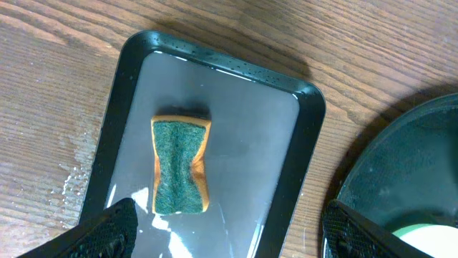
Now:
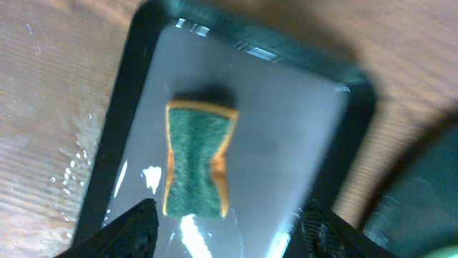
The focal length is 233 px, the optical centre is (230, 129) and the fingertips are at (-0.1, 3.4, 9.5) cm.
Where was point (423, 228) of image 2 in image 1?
[377, 211]
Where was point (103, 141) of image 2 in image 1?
[98, 154]
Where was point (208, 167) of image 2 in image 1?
[189, 169]
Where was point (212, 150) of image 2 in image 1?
[191, 154]
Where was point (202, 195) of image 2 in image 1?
[185, 193]
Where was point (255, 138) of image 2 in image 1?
[227, 143]
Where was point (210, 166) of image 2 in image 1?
[190, 168]
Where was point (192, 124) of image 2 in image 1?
[172, 133]
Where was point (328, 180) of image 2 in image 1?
[293, 175]
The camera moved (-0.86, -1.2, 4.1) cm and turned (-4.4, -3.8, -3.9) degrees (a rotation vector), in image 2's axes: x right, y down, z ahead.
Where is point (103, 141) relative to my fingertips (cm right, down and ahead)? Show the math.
Match in image 1: (98, 154)
Lens distortion: small
Corrected for the turn = (98, 154) rotated by (4.4, 3.8, 3.9) degrees = (117, 127)
Disparity in x = 117 - 103 = 14 px
Pixels from centre = 117 - 230 = -113 px
Depth = (focal length * move right - pixels from centre * move ahead) / disparity = (233 * (-0.86) - (-113) * 4.1) / 14 = (-200.38 - (-463.3)) / 14 = 262.92 / 14 = 18.8 cm
Right of the camera ≈ -10.4 cm
Down from the camera ≈ 1.0 cm
From the fingertips = (right, down, depth) - fingertips = (-10.4, 1.0, 18.8) - (-0.1, 3.4, 9.5) = (-10.3, -2.4, 9.3) cm
Between the fingers? no
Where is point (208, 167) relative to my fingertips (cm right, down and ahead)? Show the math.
Match in image 1: (189, 169)
Lens distortion: small
Corrected for the turn = (189, 169) rotated by (4.4, 3.8, 3.9) degrees = (203, 148)
Disparity in y = 148 - 167 = -19 px
Pixels from centre = 148 - 129 = 19 px
Depth = (focal length * move down - pixels from centre * move ahead) / disparity = (233 * (-1.2) - 19 * 4.1) / (-19) = (-279.6 - 77.9) / (-19) = -357.5 / (-19) = 18.8 cm
Right of the camera = (x - centre x) * depth / focal length = (208 - 230) * 18.8 / 233 = -1.8 cm
Down from the camera = (y - centre y) * depth / focal length = (167 - 129) * 18.8 / 233 = 3.1 cm
From the fingertips = (right, down, depth) - fingertips = (-1.8, 3.1, 18.8) - (-0.1, 3.4, 9.5) = (-1.7, -0.3, 9.3) cm
Between the fingers? no
